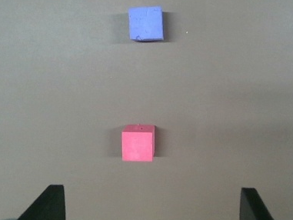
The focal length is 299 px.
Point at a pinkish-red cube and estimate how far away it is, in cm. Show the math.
Position in the image: (137, 143)
Opposite edges: (122, 143), (155, 143)
Size in the image = 155 − 122 = 33 px
Physical size ≈ 6.5 cm
Distance = focal length × physical size ÷ size in the image = 299 × 6.5 ÷ 33 = 58.9 cm
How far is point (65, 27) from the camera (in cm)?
61.6
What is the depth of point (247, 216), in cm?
13.9
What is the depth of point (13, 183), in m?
0.656
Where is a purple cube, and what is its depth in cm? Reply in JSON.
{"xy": [145, 24], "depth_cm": 55.5}
